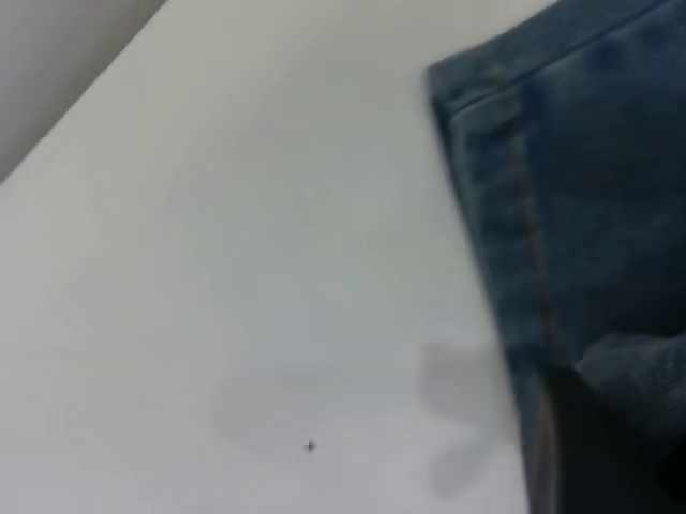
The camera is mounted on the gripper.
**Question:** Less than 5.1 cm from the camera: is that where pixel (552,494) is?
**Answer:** nope

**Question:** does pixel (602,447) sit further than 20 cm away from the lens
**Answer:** nope

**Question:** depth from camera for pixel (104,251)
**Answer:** around 25.7 cm

